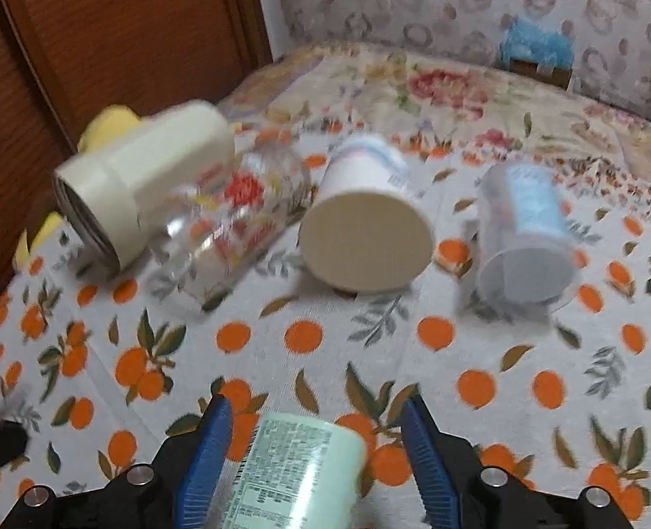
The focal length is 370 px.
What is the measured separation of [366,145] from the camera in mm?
221

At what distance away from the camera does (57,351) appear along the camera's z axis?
0.21 meters

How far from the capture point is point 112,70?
0.72 meters

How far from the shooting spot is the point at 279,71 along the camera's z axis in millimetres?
1070

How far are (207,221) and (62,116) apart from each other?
2.495 ft

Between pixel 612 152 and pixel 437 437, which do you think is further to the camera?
pixel 612 152

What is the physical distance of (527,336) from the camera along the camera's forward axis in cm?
18.4

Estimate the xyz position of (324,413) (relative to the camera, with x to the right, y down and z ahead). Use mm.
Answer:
(0, 73, 172)

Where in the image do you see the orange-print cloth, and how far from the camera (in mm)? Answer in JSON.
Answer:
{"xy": [560, 417], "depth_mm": 151}

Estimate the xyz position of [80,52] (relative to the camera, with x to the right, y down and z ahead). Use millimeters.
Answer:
(-555, -517, 619)

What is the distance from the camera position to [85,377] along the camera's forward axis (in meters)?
0.20

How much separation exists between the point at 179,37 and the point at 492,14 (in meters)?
1.49

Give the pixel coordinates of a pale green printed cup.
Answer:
(286, 492)

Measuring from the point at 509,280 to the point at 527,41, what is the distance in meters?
1.87

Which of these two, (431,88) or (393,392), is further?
(431,88)

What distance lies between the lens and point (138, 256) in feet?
0.87

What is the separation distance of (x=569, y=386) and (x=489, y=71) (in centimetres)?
128.0

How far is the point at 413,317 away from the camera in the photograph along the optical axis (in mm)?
202

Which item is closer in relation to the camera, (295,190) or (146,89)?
(295,190)
